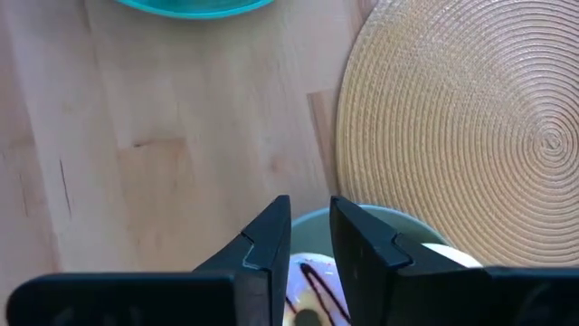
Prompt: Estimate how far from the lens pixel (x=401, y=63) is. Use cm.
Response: Estimated at 22.4 centimeters.

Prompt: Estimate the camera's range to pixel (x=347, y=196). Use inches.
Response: The depth is 8.3 inches.

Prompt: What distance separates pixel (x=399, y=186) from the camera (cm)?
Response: The depth is 21.9 centimeters.

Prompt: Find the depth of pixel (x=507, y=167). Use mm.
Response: Around 235 millimeters.

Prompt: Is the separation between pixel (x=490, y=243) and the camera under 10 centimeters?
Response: no

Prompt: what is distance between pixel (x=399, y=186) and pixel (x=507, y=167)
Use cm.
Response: Somewhere around 9.6 centimeters.

